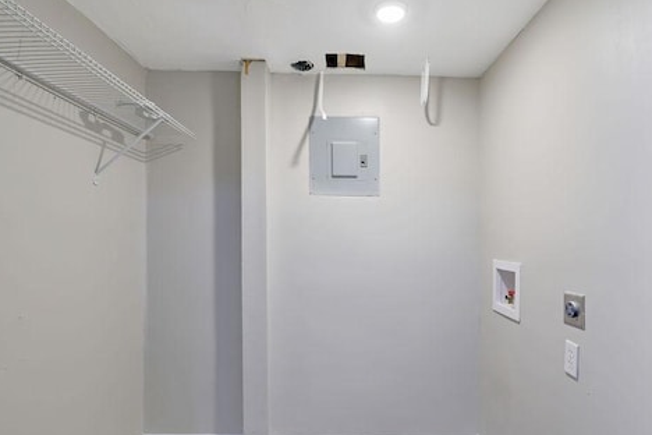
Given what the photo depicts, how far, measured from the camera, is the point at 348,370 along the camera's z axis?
222 centimetres

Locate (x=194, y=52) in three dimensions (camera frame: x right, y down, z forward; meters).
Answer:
(-0.69, -0.87, 2.14)

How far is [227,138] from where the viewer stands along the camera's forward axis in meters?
2.34

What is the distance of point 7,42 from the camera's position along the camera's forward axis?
1.41 m

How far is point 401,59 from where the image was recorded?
6.97ft

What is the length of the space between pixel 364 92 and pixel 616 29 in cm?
134

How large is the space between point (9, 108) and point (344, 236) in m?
1.57

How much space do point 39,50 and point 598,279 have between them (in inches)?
83.4

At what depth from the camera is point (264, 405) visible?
2101 millimetres

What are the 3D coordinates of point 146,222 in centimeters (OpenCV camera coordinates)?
(-105, 4, 231)

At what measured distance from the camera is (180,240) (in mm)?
2298

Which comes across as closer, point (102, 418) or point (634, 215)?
point (634, 215)

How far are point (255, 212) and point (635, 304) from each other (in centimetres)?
173

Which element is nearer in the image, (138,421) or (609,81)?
(609,81)

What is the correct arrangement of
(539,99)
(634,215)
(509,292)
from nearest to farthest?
(634,215), (539,99), (509,292)

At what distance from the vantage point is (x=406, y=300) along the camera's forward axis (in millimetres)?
2241

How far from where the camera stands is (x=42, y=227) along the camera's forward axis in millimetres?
1545

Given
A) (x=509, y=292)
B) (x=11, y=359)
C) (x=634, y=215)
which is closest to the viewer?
(x=634, y=215)

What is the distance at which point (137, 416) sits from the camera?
2168mm

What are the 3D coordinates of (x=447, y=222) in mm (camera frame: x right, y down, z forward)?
(739, 36, 2272)

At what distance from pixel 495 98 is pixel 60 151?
82.7 inches

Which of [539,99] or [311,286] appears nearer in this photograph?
[539,99]

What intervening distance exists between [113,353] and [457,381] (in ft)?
6.32
